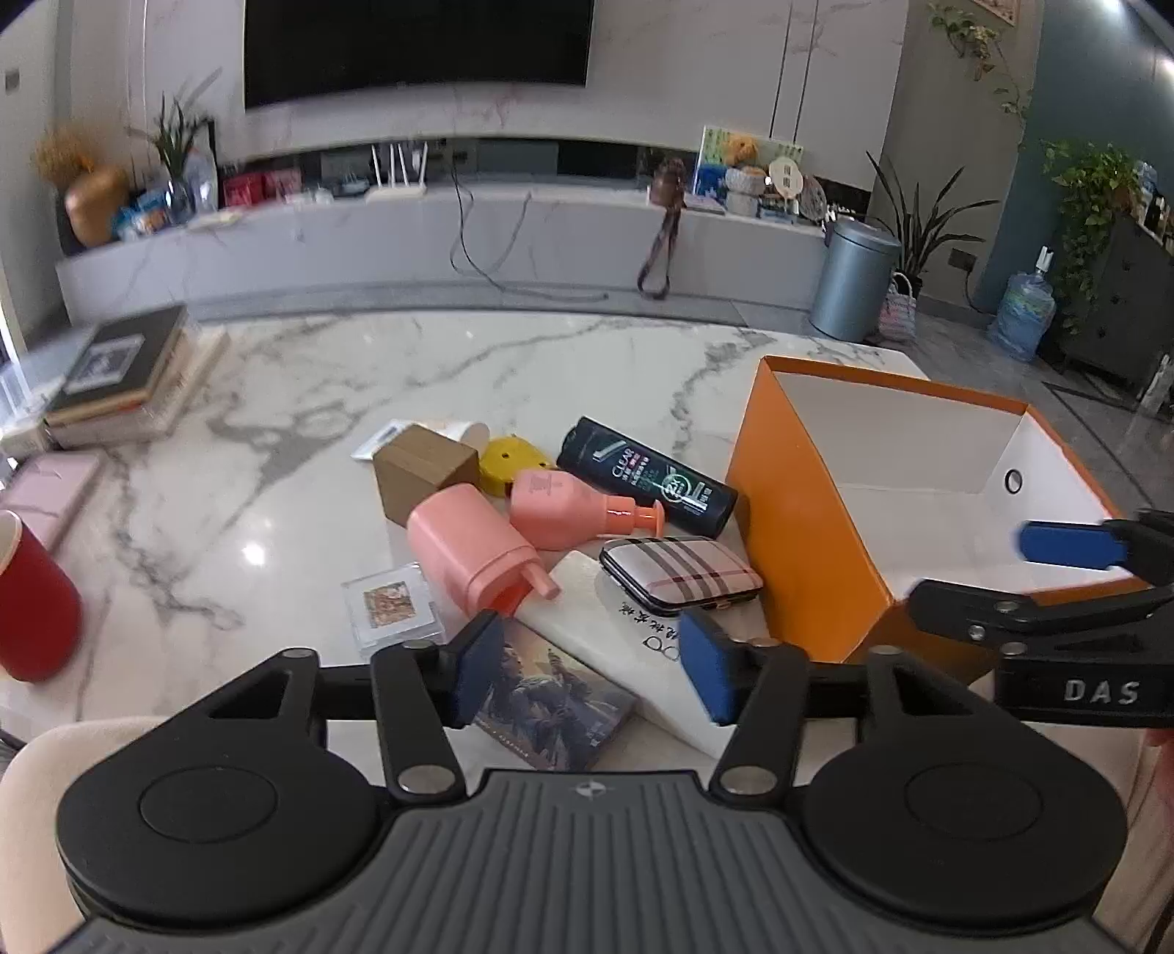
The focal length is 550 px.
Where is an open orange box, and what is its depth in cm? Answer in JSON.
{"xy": [808, 514], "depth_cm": 29.0}
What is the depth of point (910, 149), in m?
1.64
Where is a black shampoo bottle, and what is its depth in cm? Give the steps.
Pixel: (646, 476)
Edges: (564, 439), (728, 520)
Size in the image = sqrt((728 - 564)^2 + (520 - 439)^2) = 183 px
Actual size: about 13.7 cm
Depth = focal length * actual size / size in the image = 550 * 13.7 / 183 = 41.2 cm
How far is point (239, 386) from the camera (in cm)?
49.1
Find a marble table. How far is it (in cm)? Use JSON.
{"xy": [294, 412], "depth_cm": 46.2}
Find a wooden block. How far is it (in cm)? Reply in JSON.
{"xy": [423, 470], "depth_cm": 33.3}
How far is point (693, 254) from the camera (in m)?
1.72
